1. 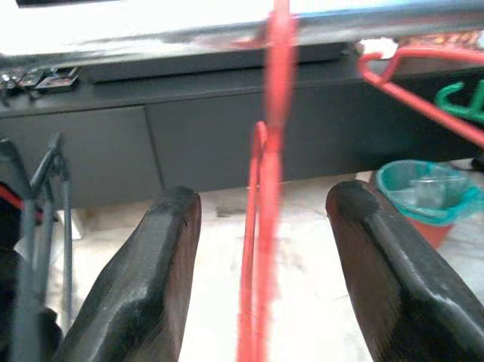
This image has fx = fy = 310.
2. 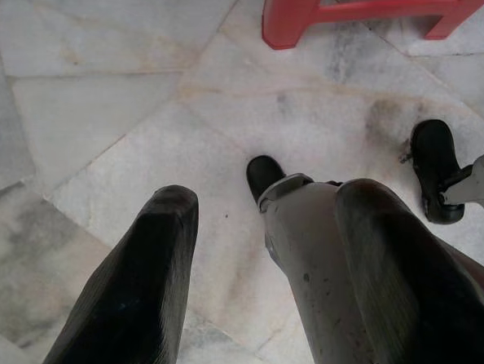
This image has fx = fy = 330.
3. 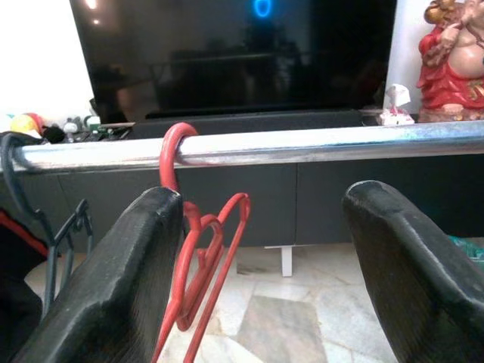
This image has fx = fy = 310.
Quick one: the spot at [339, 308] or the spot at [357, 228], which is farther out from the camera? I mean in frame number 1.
The spot at [339, 308].
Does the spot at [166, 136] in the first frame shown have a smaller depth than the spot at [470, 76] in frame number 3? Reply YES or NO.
YES.
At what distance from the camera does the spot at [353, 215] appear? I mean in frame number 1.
About 7.9 centimetres.
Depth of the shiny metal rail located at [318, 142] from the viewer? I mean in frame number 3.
About 22.4 centimetres.
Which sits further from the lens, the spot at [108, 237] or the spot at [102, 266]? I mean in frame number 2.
The spot at [108, 237].
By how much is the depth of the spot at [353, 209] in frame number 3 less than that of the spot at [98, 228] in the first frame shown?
102.9 centimetres.
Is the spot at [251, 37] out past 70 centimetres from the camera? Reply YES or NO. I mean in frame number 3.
YES.
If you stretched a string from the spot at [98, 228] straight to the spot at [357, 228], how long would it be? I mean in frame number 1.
About 119.8 centimetres.
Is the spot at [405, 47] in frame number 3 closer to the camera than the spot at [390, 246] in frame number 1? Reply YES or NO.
NO.
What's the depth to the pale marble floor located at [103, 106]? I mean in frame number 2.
About 62.4 centimetres.
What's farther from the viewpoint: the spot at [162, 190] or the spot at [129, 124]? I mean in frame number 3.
The spot at [129, 124].
